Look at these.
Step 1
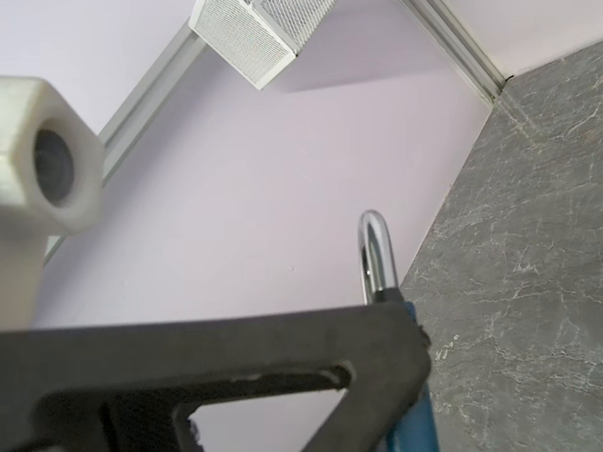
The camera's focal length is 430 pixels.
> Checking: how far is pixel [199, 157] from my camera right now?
0.59 meters
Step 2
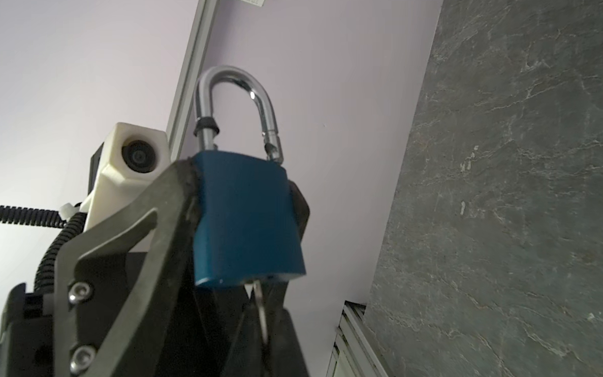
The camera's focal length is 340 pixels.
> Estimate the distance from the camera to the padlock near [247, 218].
0.10 meters
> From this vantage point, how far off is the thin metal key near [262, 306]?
0.10 meters
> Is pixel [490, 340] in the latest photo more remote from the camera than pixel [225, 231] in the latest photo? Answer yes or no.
Yes
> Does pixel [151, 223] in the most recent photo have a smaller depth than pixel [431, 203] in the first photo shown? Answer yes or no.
Yes
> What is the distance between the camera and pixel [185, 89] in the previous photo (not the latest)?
0.59 meters
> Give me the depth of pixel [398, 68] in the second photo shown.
0.62 meters
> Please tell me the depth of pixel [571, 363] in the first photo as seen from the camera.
0.30 meters
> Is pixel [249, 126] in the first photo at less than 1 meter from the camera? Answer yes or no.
Yes
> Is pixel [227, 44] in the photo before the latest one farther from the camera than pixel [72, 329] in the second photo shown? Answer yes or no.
Yes
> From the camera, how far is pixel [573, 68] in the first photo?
0.52 meters
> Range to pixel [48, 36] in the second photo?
0.52 meters
